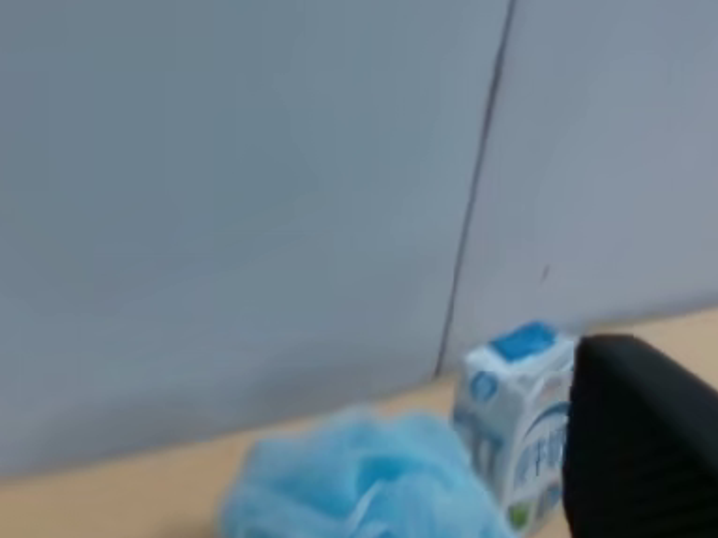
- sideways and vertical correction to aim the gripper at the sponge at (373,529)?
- right: 61 millimetres, then down: 243 millimetres
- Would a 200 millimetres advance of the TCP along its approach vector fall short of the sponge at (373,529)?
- yes
